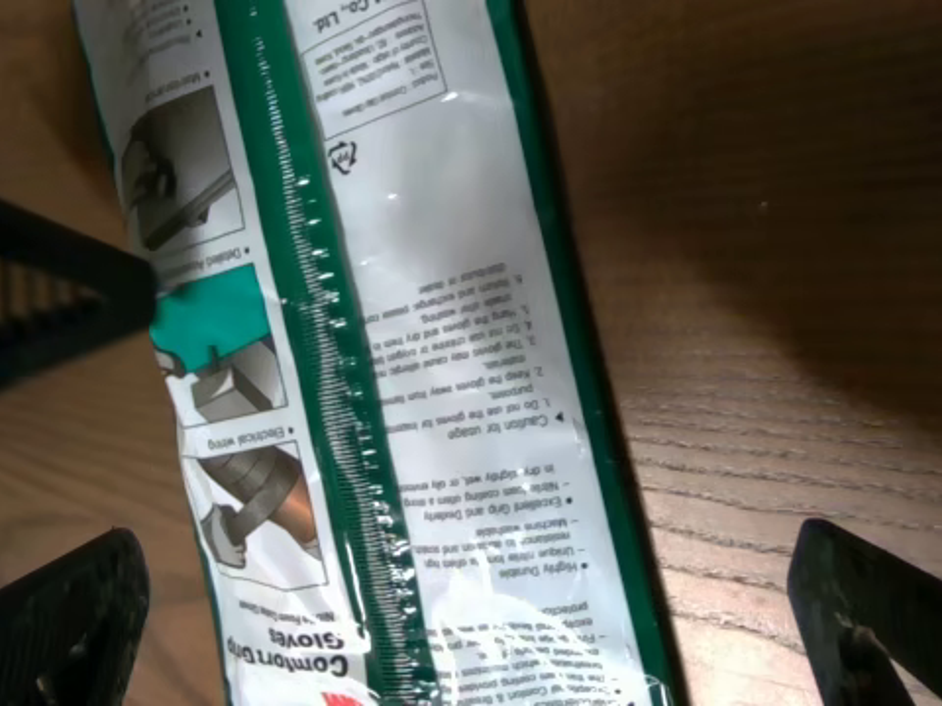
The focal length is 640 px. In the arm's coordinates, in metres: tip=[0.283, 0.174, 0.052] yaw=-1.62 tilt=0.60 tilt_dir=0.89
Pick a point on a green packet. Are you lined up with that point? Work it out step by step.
Green packet: pixel (413, 489)
Where the gripper would land if it went straight down: (570, 491)
Error right in the image ~ -0.038 m
Error up in the image ~ -0.004 m
Image right, in the arm's axes = (cos(yaw), sin(yaw)) = (cos(-1.62), sin(-1.62)) = (-0.049, -0.999)
Image up, in the arm's axes = (-sin(yaw), cos(yaw)) = (0.999, -0.049)
Move = error right * image right + error up * image up = -0.038 * (-0.049, -0.999) + (-0.004) * (0.999, -0.049) = (-0.002, 0.038) m
Target = tip + move = (0.283, 0.174) + (-0.002, 0.038) = (0.281, 0.212) m
Distance to move = sqrt((-0.002)**2 + 0.038**2) = 0.038 m
Lined up (within 0.02 m)? 0.038 >= 0.02, so no
